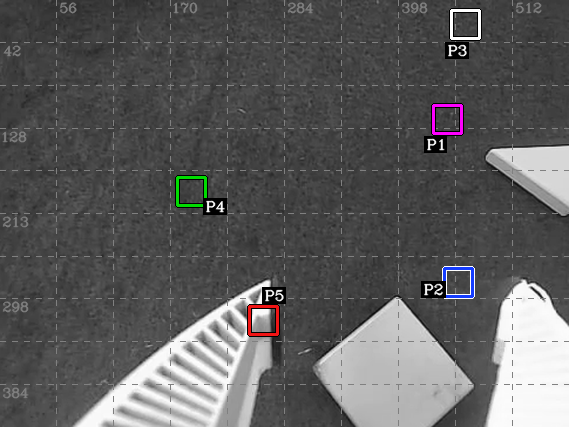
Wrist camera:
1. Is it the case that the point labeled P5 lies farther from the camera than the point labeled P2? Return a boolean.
False
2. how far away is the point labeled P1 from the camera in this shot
20.1 centimeters
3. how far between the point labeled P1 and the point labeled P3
4.5 centimeters
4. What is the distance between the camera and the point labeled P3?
21.6 centimeters
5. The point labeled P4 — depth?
19.5 centimeters
